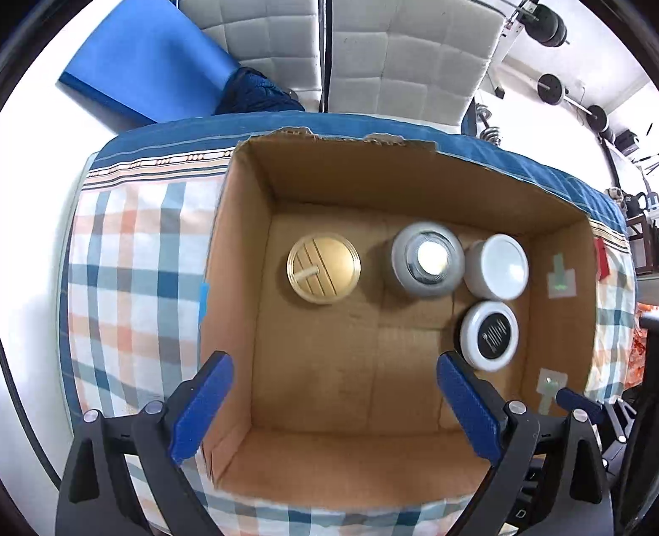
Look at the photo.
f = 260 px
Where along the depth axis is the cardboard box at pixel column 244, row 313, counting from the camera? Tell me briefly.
212 millimeters or so.
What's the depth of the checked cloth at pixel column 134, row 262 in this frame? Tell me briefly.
Around 254 millimeters.
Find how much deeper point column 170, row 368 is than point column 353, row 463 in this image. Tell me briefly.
64 millimeters behind.
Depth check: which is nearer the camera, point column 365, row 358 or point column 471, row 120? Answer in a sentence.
Point column 365, row 358 is the nearer one.
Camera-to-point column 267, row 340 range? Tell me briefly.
Close to 246 millimeters.
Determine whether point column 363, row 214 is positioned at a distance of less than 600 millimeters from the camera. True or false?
True.
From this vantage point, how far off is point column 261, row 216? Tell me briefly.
About 231 millimeters from the camera.
